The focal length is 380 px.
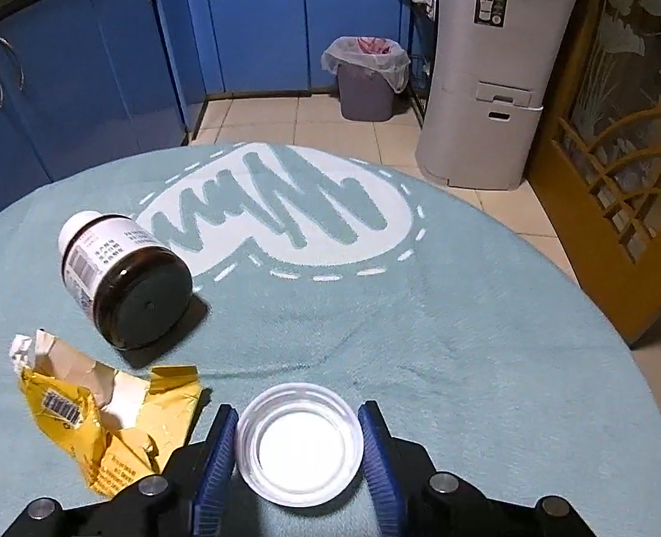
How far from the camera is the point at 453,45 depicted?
0.850 metres

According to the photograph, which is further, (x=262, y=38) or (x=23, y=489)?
(x=262, y=38)

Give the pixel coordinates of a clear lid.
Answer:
[298,444]

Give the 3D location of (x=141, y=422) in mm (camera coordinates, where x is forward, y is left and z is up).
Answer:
(116, 67, -54)

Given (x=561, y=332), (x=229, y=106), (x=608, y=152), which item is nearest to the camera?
(x=561, y=332)

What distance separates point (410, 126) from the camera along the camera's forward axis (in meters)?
1.406

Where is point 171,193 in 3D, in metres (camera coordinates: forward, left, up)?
(0.210, 0.092, 0.046)

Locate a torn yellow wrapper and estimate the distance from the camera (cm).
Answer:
(111, 421), 11.3 cm

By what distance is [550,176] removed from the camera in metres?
1.061

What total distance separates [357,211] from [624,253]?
886mm

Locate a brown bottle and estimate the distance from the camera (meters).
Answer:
(124, 279), 0.118 meters

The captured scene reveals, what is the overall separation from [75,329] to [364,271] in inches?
5.47

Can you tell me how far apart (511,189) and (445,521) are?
1.298 meters

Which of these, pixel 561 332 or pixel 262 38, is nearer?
pixel 561 332

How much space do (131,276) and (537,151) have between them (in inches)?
51.96

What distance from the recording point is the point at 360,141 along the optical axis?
4.357 ft

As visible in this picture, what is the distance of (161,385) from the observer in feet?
0.418

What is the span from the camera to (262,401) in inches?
4.72

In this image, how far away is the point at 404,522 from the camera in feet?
0.211

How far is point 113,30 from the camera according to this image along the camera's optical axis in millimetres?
722
